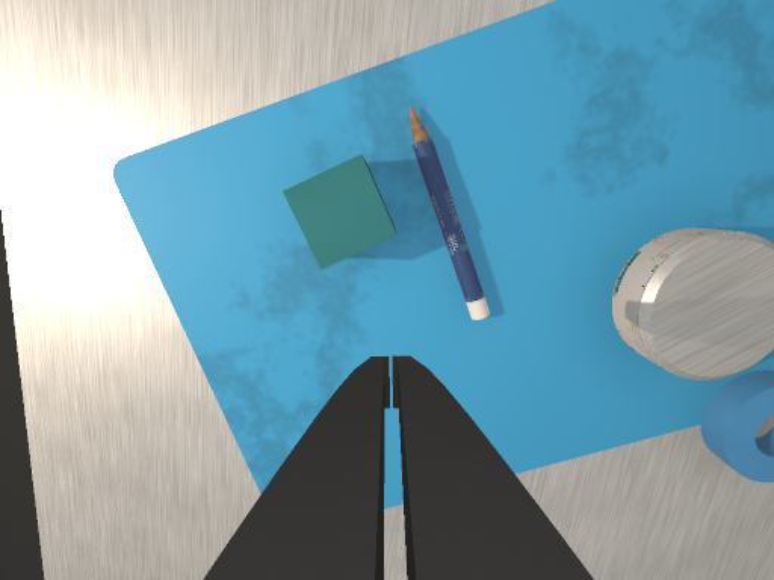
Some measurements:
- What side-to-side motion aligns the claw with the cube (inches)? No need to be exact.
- My estimate is 1 inch left.
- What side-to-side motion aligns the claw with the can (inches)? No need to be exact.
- My estimate is 7 inches right.
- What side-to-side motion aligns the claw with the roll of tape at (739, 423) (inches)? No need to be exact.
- My estimate is 9 inches right.
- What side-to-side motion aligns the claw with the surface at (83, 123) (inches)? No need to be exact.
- My estimate is 7 inches left.
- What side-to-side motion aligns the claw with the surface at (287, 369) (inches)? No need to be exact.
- My estimate is 3 inches left.
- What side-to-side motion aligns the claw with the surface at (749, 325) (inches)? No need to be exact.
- My estimate is 8 inches right.
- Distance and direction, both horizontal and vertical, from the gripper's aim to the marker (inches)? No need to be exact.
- Shift 1 inch right and 2 inches up.
